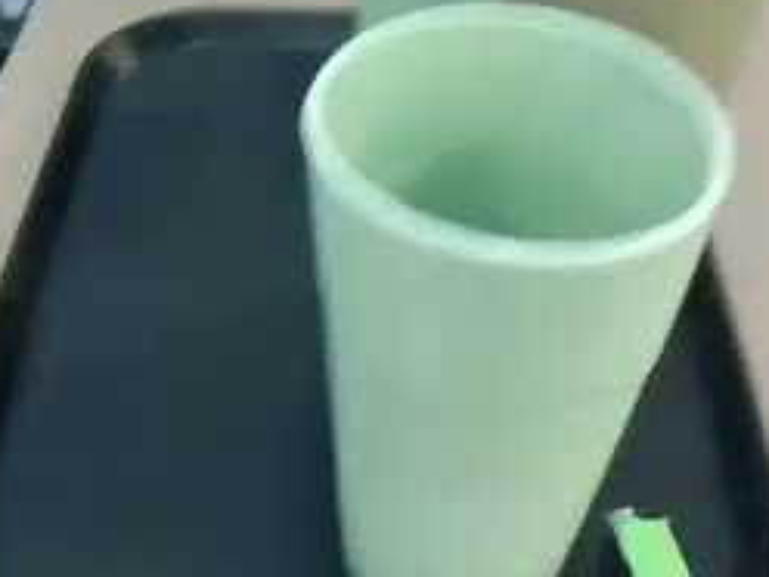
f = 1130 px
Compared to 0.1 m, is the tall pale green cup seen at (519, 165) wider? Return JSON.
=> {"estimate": false}
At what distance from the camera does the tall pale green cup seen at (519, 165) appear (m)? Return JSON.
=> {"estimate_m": 0.268}
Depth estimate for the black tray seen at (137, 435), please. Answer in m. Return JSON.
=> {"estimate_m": 0.359}
